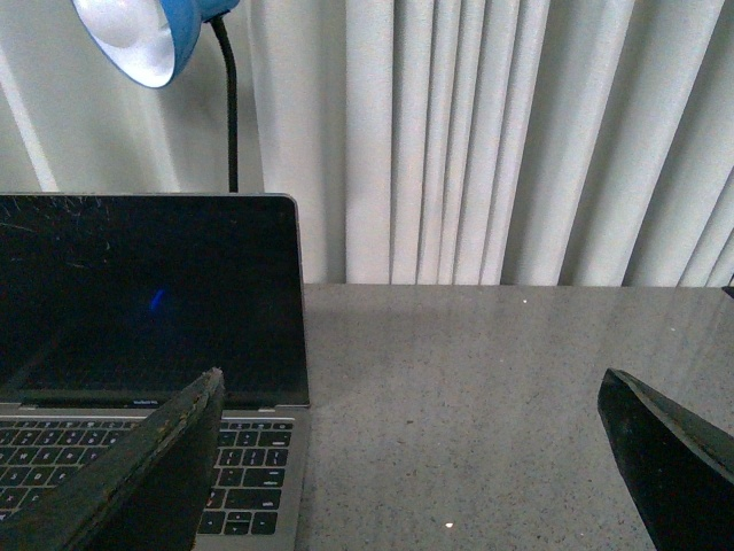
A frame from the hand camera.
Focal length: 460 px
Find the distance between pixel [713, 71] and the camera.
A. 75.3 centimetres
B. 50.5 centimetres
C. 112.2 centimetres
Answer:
B
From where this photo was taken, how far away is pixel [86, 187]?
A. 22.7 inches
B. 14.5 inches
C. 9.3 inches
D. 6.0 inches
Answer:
A
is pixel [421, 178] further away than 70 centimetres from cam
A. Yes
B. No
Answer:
B
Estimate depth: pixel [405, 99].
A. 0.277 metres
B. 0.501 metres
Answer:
B
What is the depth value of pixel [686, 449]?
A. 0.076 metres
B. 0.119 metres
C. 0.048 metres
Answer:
A
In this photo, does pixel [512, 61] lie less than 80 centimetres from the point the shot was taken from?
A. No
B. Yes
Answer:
B
